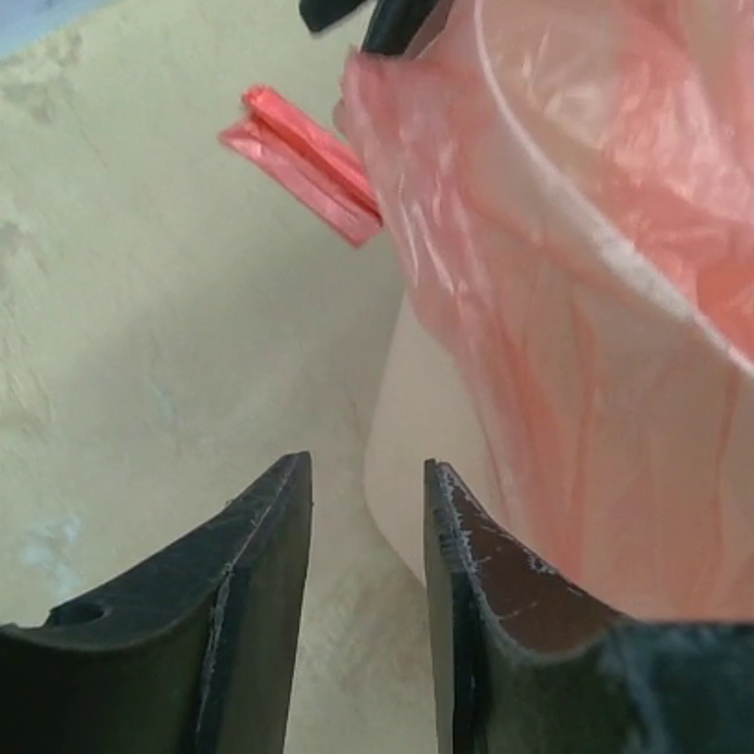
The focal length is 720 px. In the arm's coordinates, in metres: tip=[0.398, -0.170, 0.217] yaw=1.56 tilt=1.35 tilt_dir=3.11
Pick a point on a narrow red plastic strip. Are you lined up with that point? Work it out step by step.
Narrow red plastic strip: pixel (279, 139)
Where the gripper would land if lowered vertically: (323, 626)
Error right in the picture ~ -0.043 m
Error up in the picture ~ 0.280 m
Picture right, in the arm's axes = (cos(yaw), sin(yaw)) = (cos(1.56), sin(1.56)) = (0.011, 1.000)
Picture up, in the arm's axes = (-sin(yaw), cos(yaw)) = (-1.000, 0.011)
Move = error right * picture right + error up * picture up = -0.043 * (0.011, 1.000) + 0.280 * (-1.000, 0.011) = (-0.280, -0.040) m
Target = tip + move = (0.398, -0.170) + (-0.280, -0.040) = (0.118, -0.210) m
Length of the move = sqrt((-0.280)**2 + (-0.040)**2) = 0.283 m
Lined up (within 0.02 m)? 0.283 >= 0.02, so no
